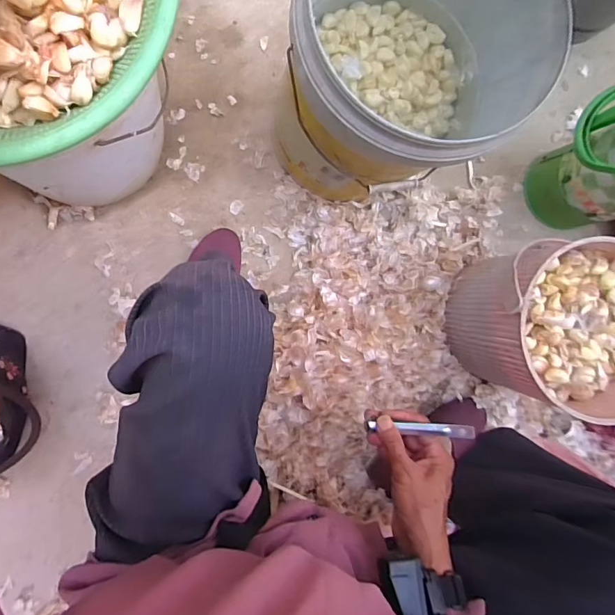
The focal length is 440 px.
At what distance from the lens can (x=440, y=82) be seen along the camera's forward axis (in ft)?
2.221

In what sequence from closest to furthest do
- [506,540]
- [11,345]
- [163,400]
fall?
[163,400]
[506,540]
[11,345]

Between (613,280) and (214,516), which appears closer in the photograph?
(214,516)

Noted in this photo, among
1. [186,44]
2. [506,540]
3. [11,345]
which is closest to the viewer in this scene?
[506,540]

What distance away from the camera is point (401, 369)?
2.642ft

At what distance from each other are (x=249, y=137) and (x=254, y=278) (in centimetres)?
26.0

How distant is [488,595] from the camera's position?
46.3 centimetres

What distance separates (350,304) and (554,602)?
454 millimetres

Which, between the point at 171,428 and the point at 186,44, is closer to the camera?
the point at 171,428

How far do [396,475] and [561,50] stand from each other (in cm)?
48.7

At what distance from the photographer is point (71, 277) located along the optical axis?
0.710m

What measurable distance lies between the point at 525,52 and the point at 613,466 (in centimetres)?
86.2

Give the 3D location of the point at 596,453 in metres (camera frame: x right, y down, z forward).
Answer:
(0.574, 0.286, 0.997)

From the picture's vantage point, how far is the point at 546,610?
43.1 cm

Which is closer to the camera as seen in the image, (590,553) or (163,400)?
(163,400)

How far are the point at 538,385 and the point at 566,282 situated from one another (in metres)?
0.176

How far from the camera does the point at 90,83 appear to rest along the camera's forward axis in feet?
1.235

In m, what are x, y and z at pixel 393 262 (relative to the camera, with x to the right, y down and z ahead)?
(0.150, -0.089, 0.827)

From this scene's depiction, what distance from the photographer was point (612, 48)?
102.9 centimetres

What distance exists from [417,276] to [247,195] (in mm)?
342

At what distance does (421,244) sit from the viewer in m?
0.850

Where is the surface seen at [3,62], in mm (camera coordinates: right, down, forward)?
(-268, -215, 337)

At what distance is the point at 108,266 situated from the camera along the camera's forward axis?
0.723 m
